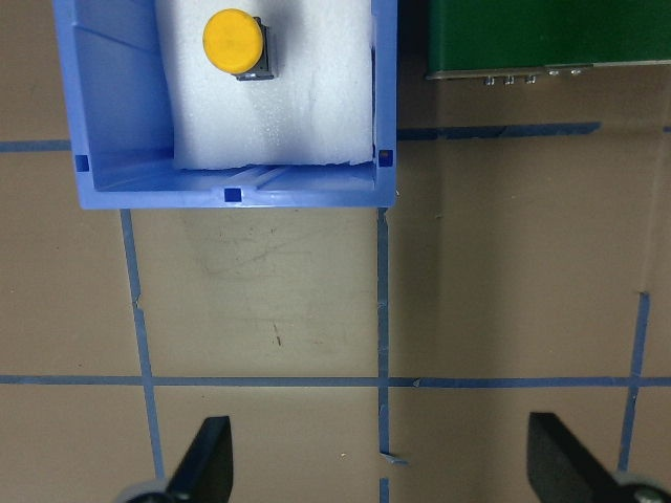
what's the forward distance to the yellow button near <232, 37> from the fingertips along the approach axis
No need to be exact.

17 centimeters

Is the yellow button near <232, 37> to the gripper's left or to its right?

Left

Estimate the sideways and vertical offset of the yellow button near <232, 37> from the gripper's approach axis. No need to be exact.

Left 8 centimeters, then up 18 centimeters

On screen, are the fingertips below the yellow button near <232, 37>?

Yes

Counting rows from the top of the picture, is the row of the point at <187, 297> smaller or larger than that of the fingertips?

Smaller

